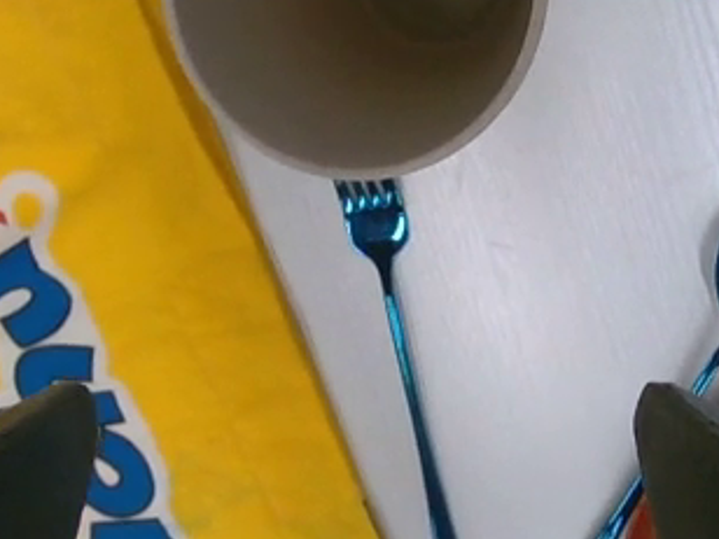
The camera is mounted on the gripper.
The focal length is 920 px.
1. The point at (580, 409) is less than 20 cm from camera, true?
no
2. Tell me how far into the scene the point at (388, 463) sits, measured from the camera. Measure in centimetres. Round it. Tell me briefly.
The camera is 39 cm from the point at (388, 463).
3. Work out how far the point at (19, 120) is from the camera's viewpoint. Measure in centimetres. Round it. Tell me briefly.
37 cm from the camera.
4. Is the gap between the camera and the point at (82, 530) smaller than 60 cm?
yes
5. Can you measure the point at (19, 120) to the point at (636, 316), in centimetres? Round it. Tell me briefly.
Best guess: 26 cm.
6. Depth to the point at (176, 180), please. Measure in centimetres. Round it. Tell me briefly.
About 36 cm from the camera.
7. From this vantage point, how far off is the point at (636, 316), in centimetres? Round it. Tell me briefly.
Close to 34 cm.
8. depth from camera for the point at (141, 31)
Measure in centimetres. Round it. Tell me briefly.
Around 35 cm.
